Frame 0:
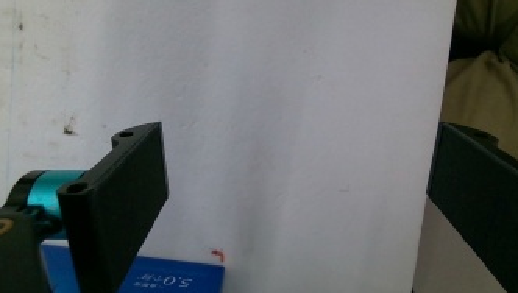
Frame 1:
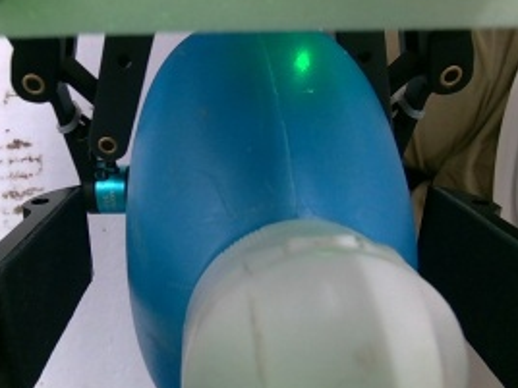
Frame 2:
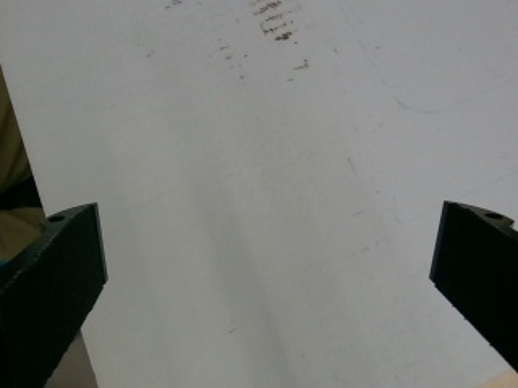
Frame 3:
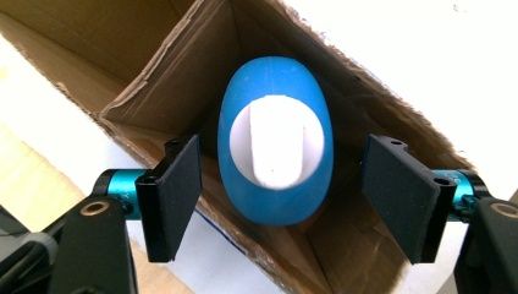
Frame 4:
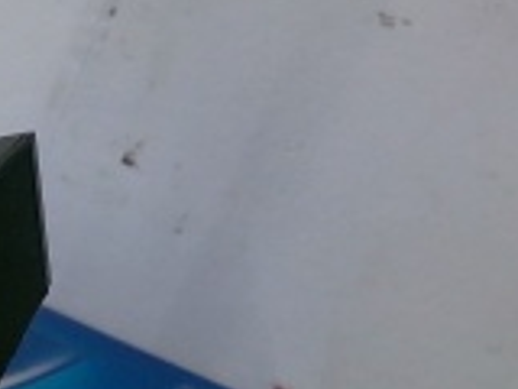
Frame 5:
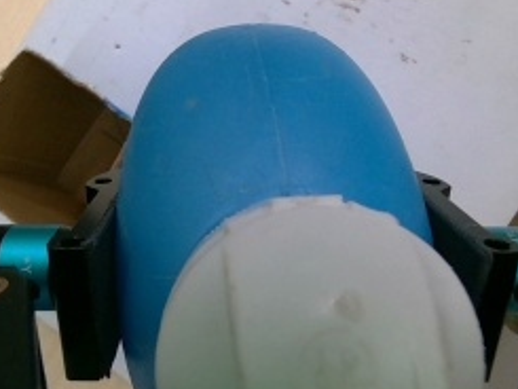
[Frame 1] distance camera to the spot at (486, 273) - 8.7 centimeters
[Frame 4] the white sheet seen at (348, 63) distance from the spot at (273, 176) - 6.5 centimeters
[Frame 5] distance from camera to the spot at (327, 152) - 8.3 centimeters
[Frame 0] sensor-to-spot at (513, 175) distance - 7.2 centimeters
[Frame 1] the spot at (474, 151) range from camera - 43.9 centimeters
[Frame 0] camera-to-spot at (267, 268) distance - 24.3 centimeters
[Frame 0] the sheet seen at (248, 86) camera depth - 22.8 centimeters
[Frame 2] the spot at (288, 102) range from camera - 29.6 centimeters
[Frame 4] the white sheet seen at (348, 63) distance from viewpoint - 33.5 centimeters
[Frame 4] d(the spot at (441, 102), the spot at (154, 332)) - 17.6 centimeters
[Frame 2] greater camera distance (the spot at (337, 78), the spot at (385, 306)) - the spot at (337, 78)
